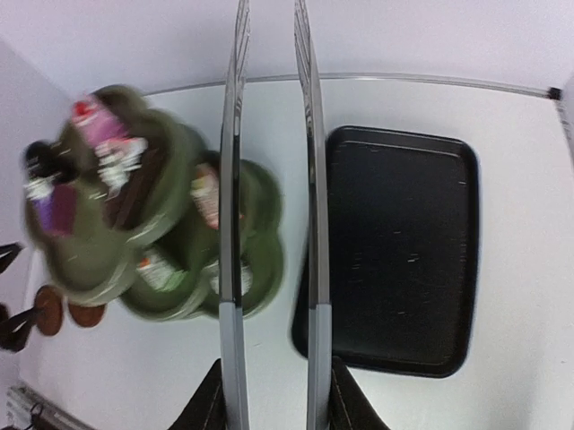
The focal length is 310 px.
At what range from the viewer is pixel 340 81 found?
510 mm

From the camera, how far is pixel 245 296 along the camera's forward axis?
1.406ft

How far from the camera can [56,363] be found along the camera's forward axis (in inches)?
18.34

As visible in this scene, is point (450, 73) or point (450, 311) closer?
point (450, 311)

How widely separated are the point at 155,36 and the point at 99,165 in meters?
0.37

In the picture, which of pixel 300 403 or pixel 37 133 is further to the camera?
pixel 37 133

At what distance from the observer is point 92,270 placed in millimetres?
219

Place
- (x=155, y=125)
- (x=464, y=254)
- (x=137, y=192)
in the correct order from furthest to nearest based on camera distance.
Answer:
(x=464, y=254), (x=155, y=125), (x=137, y=192)

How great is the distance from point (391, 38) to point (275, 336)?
0.49 meters

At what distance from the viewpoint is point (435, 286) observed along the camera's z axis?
0.38 meters

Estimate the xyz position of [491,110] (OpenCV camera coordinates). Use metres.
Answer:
(0.370, -0.184, 0.432)

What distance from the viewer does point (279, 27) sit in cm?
43.8

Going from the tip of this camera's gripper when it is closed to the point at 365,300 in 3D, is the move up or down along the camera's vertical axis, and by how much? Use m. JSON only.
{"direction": "down", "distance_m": 0.063}

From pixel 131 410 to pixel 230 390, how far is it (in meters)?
0.51

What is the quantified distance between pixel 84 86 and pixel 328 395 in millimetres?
811

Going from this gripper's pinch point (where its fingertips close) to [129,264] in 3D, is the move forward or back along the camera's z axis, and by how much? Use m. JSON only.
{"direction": "forward", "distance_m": 0.113}

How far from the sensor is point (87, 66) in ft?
1.76

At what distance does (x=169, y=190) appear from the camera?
210mm

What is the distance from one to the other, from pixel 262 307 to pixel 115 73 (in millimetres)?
576

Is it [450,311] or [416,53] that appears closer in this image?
[450,311]

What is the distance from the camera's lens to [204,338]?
427 mm

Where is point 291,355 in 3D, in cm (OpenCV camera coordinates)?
(1.5, 19.2, 39.4)

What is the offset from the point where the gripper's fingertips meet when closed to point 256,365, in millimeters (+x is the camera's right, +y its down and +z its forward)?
(-33, 159, 306)

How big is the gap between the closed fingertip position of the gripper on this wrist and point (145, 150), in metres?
0.18

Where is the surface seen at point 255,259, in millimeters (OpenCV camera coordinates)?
(-37, 63, 442)

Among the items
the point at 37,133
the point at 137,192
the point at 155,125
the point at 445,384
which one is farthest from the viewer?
the point at 37,133

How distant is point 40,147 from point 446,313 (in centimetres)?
47.9
